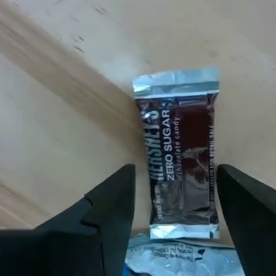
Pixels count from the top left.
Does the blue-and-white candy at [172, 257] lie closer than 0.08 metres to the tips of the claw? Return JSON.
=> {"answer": true}
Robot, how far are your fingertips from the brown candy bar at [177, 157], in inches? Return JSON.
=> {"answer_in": 0.6}
